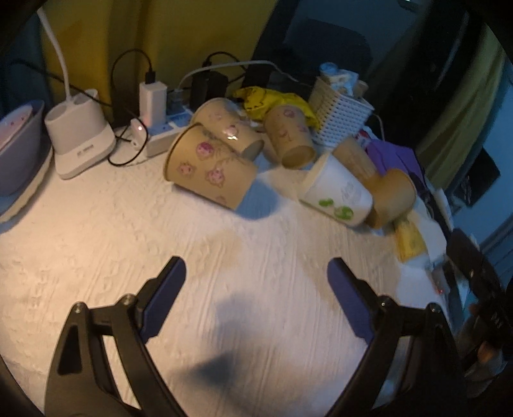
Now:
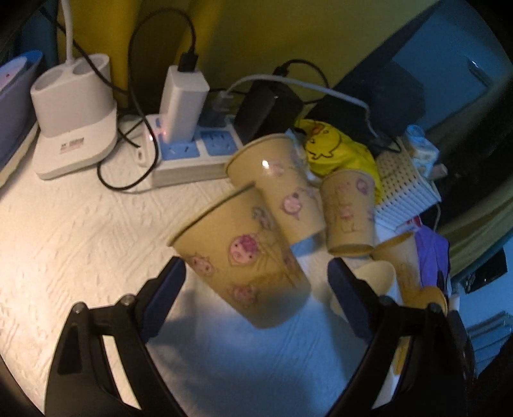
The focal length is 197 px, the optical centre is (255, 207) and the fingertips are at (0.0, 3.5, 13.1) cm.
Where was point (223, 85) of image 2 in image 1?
[175, 86]
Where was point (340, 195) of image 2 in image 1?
[275, 124]
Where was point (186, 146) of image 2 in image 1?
[163, 126]
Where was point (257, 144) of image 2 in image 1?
[202, 108]
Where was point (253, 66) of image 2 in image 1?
[189, 67]
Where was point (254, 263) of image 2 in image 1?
[213, 154]
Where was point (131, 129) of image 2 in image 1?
[123, 132]
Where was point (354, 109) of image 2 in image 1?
[265, 68]
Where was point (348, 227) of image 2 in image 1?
[286, 140]
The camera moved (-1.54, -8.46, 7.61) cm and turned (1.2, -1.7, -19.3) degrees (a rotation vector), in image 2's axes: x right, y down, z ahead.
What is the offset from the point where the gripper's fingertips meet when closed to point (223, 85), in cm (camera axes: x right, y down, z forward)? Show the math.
In image 1: (175, 86)
Lens distortion: too large to triangulate
Estimated depth: about 16.3 cm
Right of the camera: about -3.1 cm
Down from the camera: about -11.9 cm
Offset = (right, down, depth) - fingertips = (-3.1, -11.9, 16.3) - (0.0, 3.5, 13.1) = (-3.1, -15.4, 3.2) cm
Between the fingers? no
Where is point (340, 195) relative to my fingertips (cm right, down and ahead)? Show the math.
In image 1: (275, 124)
Lens distortion: too large to triangulate
Estimated depth: about 19.4 cm
Right of the camera: about 9.0 cm
Down from the camera: about -1.3 cm
Offset = (right, down, depth) - fingertips = (9.0, -1.3, 19.4) - (0.0, 3.5, 13.1) = (9.0, -4.8, 6.3) cm
Between the fingers? no
